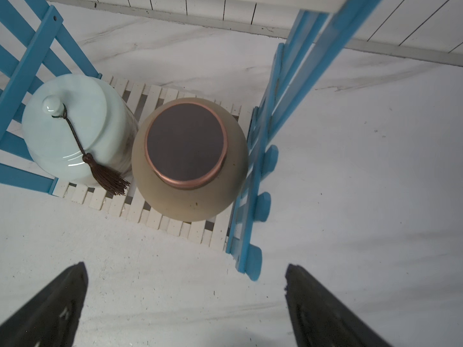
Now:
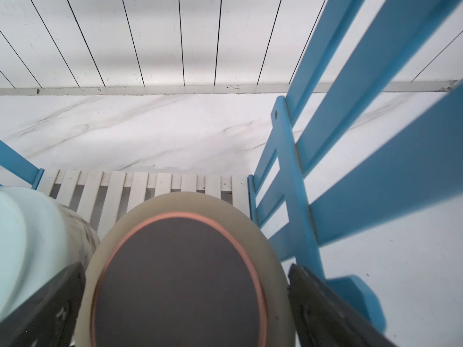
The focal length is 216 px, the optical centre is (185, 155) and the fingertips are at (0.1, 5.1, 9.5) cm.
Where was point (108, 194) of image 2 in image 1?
[147, 102]
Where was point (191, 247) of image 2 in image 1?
[195, 120]
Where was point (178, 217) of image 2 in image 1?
[191, 103]
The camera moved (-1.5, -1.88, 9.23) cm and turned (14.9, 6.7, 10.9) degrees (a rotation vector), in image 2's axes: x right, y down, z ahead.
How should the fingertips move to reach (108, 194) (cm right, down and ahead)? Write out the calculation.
Same point in image 1: (147, 102)
Lens distortion: small, but non-square pixels can throw off triangulation
Depth: about 27.3 cm
Right of the camera: about -9.8 cm
Down from the camera: about 4.7 cm
From the fingertips = (right, down, depth) - fingertips = (-9.8, 4.7, 27.3) - (0.1, 5.1, 9.5) = (-9.9, -0.4, 17.8) cm
Would closing now pinch that exact spot? no
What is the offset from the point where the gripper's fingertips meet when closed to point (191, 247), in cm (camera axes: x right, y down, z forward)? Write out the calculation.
Same point in image 1: (195, 120)
Lens distortion: small, but non-square pixels can throw off triangulation
Depth: about 9.1 cm
Right of the camera: about 0.3 cm
Down from the camera: about 3.6 cm
From the fingertips = (right, down, depth) - fingertips = (0.3, 3.6, 9.1) - (0.1, 5.1, 9.5) = (0.2, -1.5, -0.4) cm
Would closing now pinch that exact spot? maybe
